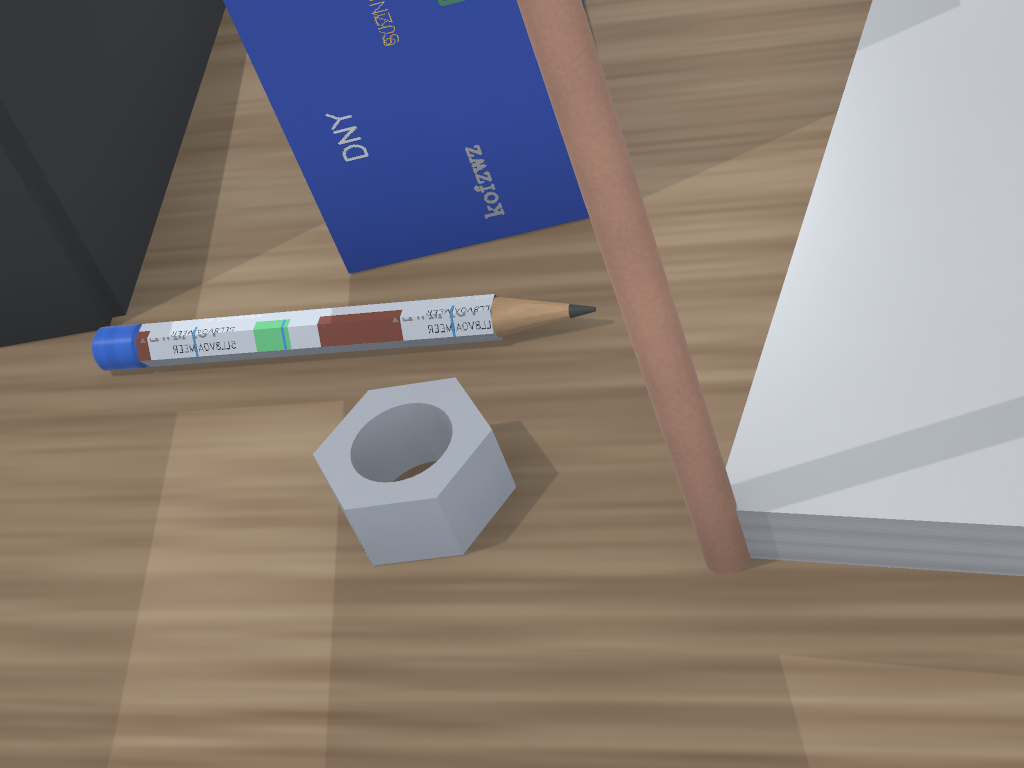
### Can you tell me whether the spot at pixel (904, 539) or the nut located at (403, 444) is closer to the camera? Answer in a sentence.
The spot at pixel (904, 539) is the nearer one.

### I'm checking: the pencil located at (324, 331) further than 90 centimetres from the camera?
Nope.

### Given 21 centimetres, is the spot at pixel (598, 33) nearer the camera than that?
Nope.

